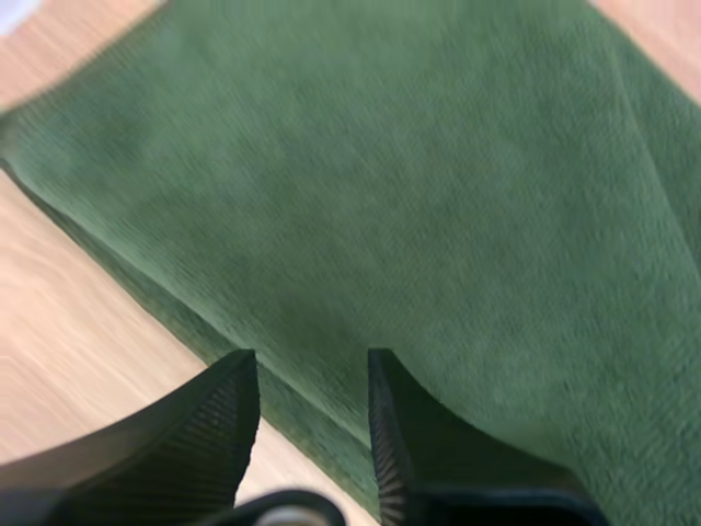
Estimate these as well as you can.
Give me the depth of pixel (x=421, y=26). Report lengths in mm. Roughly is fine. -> The depth is 177 millimetres.
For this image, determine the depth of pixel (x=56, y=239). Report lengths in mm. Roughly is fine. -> Maybe 160 millimetres.
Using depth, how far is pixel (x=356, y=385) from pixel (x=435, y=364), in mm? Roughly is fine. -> 31 millimetres
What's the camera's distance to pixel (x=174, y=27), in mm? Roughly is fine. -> It's 173 millimetres away.
